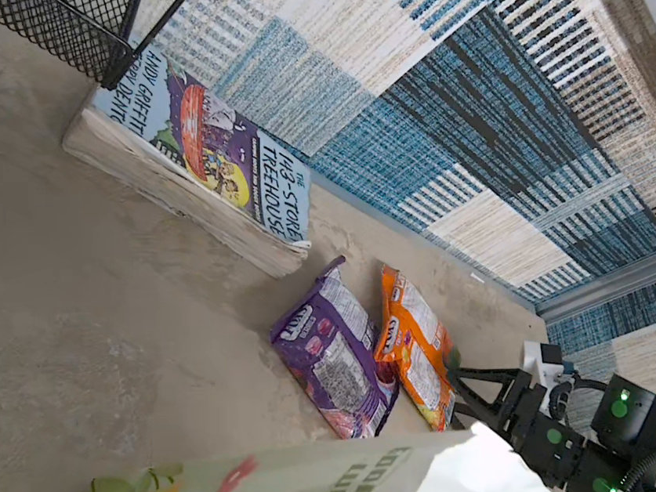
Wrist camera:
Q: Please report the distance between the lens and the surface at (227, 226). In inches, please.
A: 19
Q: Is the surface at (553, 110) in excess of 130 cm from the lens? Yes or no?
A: No.
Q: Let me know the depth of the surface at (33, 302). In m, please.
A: 0.37
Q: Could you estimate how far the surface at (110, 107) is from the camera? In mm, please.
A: 433
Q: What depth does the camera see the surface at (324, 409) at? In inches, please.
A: 18
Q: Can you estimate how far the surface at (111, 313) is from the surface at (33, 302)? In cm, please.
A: 5
